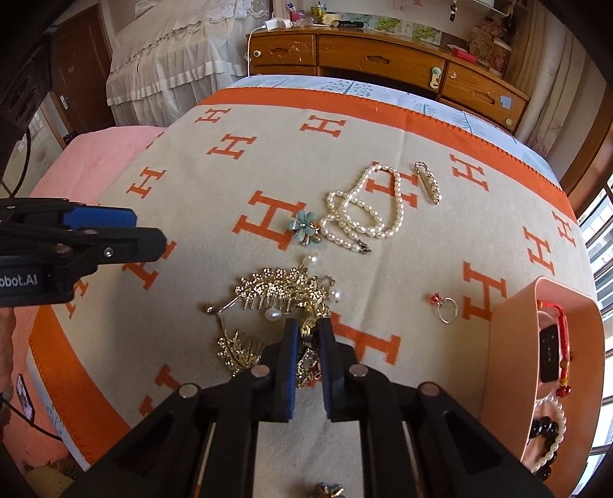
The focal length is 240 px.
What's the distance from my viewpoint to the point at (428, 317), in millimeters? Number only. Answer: 130
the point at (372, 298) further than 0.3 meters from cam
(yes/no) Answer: No.
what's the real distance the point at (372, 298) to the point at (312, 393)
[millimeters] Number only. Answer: 67
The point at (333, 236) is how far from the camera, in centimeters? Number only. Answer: 15.8
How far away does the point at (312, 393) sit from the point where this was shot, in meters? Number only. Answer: 0.113
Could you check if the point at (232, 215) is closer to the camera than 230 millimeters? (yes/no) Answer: Yes.
